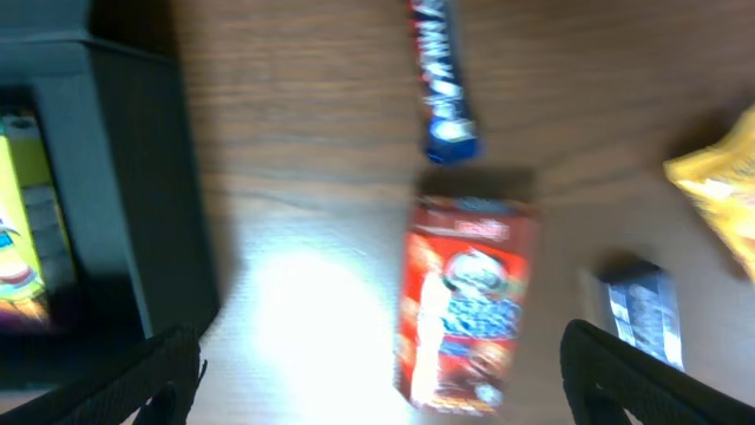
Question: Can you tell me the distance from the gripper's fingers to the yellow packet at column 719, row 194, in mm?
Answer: 266 mm from the fingertips.

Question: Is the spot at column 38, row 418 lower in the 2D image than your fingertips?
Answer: Yes.

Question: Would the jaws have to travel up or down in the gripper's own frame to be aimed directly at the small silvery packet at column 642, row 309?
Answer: Go down.

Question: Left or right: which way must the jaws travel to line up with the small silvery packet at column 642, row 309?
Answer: Right, I think.

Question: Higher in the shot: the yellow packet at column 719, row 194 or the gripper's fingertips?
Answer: The yellow packet at column 719, row 194 is higher in the shot.

